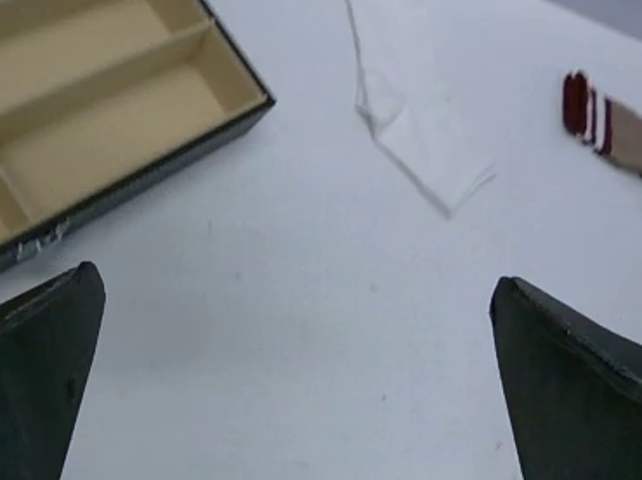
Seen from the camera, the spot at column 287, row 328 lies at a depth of 443 mm.
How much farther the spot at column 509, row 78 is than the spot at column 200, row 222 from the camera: 199 mm.
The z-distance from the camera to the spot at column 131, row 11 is 447 mm.
